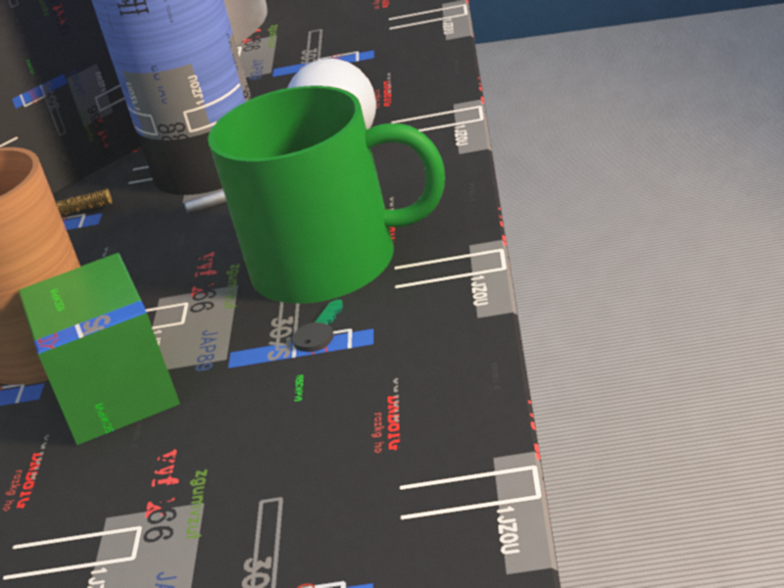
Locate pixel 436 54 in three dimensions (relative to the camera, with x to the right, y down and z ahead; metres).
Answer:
(0.032, -0.171, 0.941)

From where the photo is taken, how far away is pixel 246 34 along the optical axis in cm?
103.5

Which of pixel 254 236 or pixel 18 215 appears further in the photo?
pixel 254 236

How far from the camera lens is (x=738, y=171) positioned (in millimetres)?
2470

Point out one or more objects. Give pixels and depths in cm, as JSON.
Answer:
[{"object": "box", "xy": [98, 348], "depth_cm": 62.2}, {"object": "key", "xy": [318, 330], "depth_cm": 67.8}]

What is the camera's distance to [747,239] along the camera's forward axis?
2.283 m

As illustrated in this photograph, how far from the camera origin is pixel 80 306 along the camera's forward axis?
637mm

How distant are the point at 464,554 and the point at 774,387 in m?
1.521

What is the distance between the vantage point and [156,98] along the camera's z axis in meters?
0.799

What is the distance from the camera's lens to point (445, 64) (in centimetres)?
92.4

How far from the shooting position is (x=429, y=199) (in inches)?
27.83

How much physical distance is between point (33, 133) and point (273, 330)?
0.263 metres

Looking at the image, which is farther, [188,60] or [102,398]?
[188,60]

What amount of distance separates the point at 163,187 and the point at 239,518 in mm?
325

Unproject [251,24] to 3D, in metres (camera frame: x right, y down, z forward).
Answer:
(-0.111, -0.212, 1.039)

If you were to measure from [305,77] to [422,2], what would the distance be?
0.243 m

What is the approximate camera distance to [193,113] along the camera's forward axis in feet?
2.639

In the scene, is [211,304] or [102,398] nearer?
[102,398]
